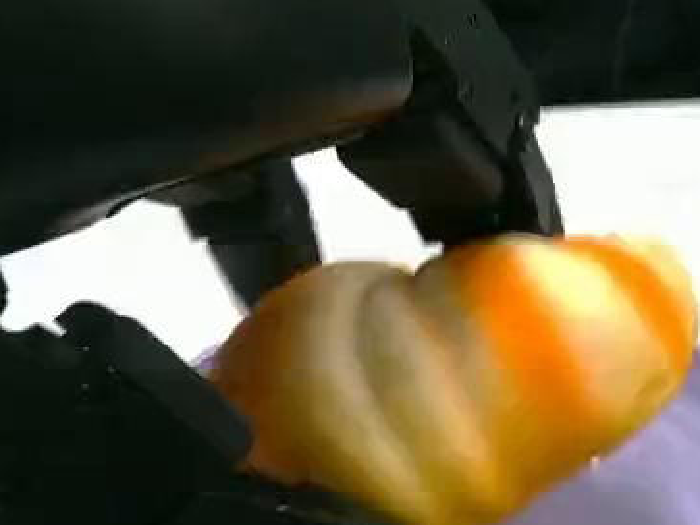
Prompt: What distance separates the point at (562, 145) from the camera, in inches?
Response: It's roughly 17.9 inches from the lens.

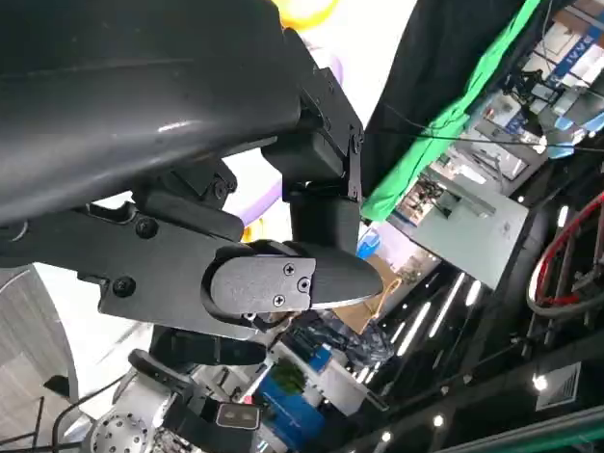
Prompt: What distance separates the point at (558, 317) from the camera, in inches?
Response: It's roughly 118.8 inches from the lens.

